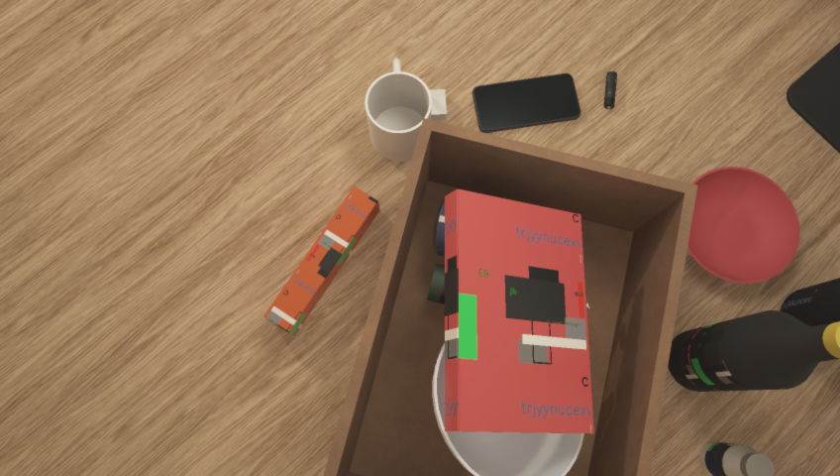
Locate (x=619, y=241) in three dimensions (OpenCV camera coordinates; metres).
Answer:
(0.259, 0.004, 0.851)

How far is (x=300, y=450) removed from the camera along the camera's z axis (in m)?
0.788

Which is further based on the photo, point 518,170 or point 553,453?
point 518,170

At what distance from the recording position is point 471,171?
2.601 ft

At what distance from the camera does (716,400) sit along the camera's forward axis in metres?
0.807

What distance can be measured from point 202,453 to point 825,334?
0.668 meters

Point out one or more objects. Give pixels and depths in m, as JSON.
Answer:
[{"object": "bottle", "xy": [752, 353], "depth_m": 0.623}, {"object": "bowl", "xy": [742, 225], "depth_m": 0.856}]

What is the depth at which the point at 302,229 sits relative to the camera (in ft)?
2.802

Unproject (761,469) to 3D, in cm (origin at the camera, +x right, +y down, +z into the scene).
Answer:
(36.0, 24.4, 69.2)

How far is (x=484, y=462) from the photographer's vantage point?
2.146 ft

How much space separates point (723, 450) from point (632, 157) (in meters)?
0.380

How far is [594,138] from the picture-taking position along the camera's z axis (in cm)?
88.8

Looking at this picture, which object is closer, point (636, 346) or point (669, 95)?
point (636, 346)

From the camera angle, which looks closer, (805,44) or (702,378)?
(702,378)

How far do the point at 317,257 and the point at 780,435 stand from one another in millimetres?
603

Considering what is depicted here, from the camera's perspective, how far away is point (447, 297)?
25.00 inches

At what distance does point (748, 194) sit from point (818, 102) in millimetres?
174

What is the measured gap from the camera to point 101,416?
796mm
